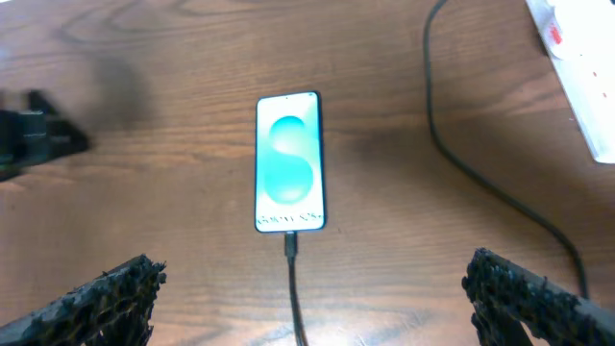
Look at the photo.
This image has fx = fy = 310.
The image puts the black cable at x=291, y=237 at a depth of 32.0 cm.
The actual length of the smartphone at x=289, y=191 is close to 15.5 cm.
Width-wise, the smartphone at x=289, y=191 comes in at 7.3 cm.
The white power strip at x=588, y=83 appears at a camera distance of 28.6 cm.
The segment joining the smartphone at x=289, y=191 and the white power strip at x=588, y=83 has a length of 30.0 cm.
